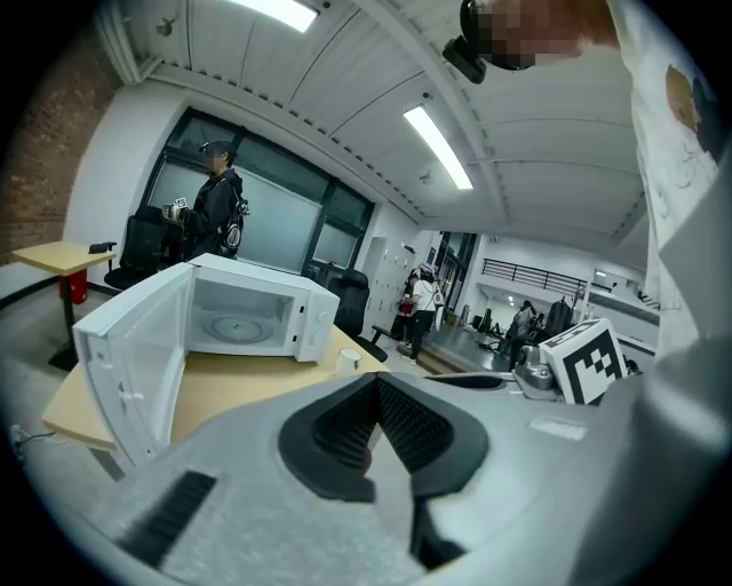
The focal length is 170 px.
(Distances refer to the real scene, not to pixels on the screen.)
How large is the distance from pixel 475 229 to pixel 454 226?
0.44 m

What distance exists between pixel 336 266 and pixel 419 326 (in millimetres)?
1804

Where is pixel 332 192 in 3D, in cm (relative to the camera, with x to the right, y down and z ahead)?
(-64.7, -174.5, 275.8)

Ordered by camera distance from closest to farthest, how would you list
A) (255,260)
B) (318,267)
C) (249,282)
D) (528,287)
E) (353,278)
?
1. (249,282)
2. (353,278)
3. (255,260)
4. (318,267)
5. (528,287)

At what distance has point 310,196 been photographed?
2.62m

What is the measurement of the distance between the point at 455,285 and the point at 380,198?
3778 mm

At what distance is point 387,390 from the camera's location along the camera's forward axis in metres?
0.09

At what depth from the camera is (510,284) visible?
4.63 m

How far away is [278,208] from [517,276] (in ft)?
21.34

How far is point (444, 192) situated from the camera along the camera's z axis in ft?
8.36

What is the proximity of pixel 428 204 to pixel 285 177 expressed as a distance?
103.68 inches

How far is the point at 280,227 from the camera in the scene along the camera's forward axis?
2.45 meters

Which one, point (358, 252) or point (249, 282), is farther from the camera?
point (358, 252)

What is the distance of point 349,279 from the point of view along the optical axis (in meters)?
1.70

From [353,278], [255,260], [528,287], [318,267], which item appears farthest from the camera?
[528,287]

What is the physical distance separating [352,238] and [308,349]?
9.793 ft

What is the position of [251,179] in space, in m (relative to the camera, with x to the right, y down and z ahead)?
(-1.731, -1.661, 1.979)

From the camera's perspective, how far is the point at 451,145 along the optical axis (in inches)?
49.06

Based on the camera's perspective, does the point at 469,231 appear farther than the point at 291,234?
Yes

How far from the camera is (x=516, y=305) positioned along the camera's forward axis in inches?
184.16

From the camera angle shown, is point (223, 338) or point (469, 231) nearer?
point (223, 338)

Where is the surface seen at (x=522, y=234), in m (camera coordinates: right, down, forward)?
(2.515, -0.957, 2.218)

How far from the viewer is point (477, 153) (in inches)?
51.39
